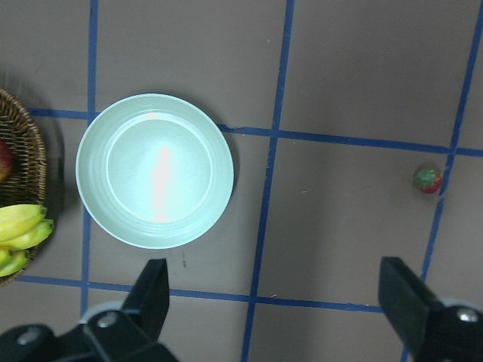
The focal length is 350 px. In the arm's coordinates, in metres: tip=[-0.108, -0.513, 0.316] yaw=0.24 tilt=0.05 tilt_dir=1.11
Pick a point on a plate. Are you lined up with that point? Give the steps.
Plate: pixel (155, 162)
Going straight down, the gripper lands at: (253, 169)
Offset right in the picture ≈ -0.129 m
Offset up in the picture ≈ 0.012 m
Picture right, in the arm's axes = (cos(yaw), sin(yaw)) = (cos(0.24), sin(0.24)) = (0.971, 0.238)
Picture up, in the arm's axes = (-sin(yaw), cos(yaw)) = (-0.238, 0.971)
Move = offset right × picture right + offset up × picture up = -0.129 × (0.971, 0.238) + 0.012 × (-0.238, 0.971) = (-0.128, -0.019) m
New position = tip + move = (-0.108, -0.513) + (-0.128, -0.019) = (-0.236, -0.532) m
Distance to move = √((-0.128)² + (-0.019)²) = 0.129 m
Lined up (within 0.02 m)? 0.129 ≥ 0.02, so no
